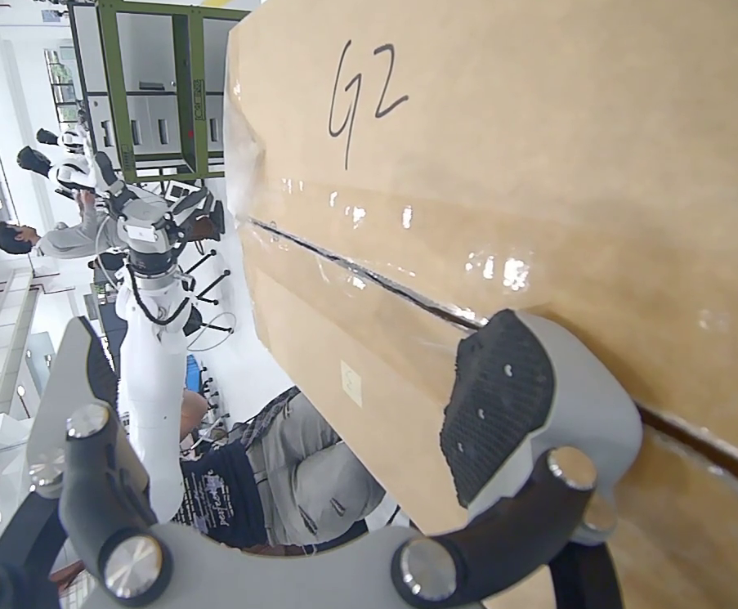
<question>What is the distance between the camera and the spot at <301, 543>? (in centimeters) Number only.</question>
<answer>99.9</answer>
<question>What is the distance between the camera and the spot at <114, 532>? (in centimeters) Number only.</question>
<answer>5.6</answer>
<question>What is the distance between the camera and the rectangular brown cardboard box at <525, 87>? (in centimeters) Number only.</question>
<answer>9.1</answer>
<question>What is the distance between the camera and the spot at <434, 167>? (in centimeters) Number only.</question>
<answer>11.8</answer>
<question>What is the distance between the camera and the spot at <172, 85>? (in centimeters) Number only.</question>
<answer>162.1</answer>
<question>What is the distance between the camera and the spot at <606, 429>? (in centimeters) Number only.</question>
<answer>7.7</answer>
